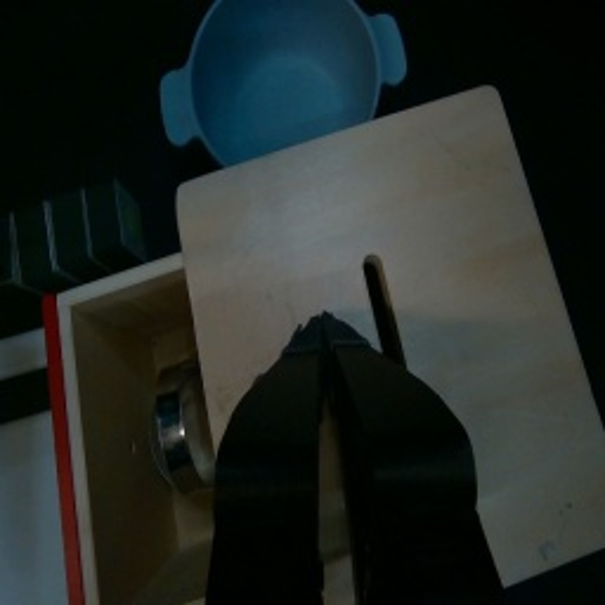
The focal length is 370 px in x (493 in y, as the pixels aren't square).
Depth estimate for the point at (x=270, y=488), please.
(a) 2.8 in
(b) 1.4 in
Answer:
a
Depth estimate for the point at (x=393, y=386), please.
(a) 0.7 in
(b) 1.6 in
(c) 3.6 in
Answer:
c
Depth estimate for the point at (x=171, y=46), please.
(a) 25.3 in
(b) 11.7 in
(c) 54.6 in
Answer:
b
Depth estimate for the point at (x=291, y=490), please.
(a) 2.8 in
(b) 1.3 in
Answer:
a
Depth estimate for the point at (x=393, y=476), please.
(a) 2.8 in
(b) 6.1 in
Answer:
a
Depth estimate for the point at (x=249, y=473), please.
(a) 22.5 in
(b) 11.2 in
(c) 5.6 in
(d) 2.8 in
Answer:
d
